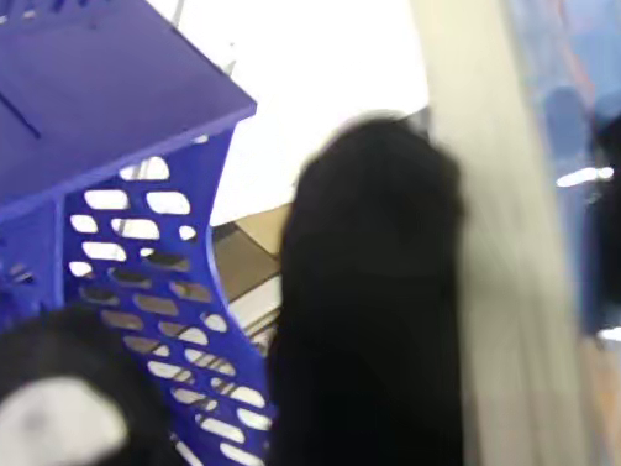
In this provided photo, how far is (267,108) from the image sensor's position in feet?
1.495

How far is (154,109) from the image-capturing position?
0.734 feet

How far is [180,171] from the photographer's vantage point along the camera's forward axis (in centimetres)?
25.7

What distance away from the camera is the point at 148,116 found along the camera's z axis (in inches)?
8.72

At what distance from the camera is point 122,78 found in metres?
0.229

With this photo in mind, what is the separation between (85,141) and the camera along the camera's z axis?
0.208 meters

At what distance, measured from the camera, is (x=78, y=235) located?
30.8 cm

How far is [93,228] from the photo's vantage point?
30.0 cm
